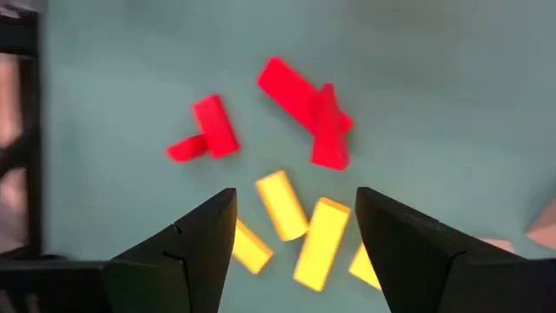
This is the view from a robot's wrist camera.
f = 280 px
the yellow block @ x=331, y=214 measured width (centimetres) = 3
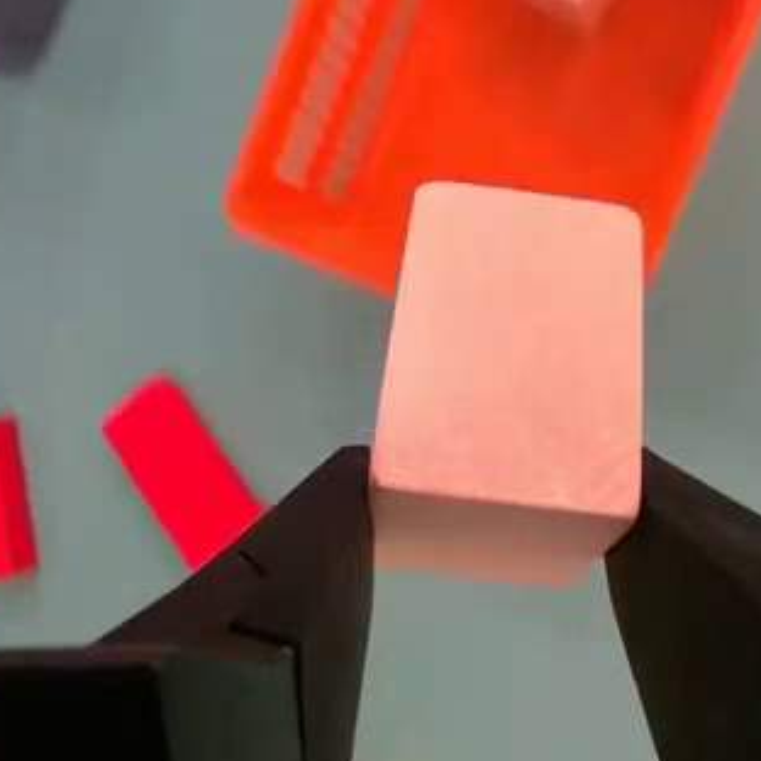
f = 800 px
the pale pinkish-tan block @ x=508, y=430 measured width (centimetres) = 3
